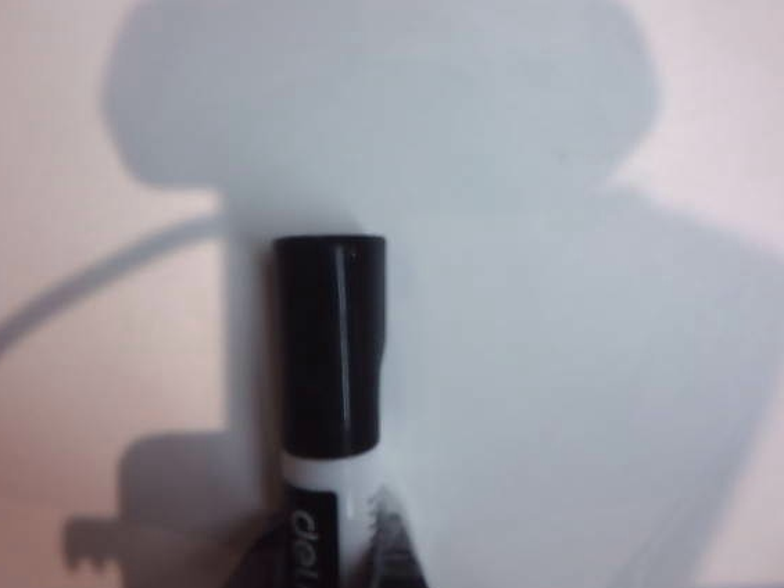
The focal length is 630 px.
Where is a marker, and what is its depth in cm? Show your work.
Pixel: (330, 276)
Edges: (283, 427), (378, 427)
Apparent span = 378 - 283 = 95 px
True span ≈ 1.3 cm
Distance from the camera = focal length * true span / apparent span = 630 * 1.3 / 95 = 8.6 cm
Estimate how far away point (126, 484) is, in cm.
9.4
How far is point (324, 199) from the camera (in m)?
0.09
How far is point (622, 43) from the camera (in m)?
0.09
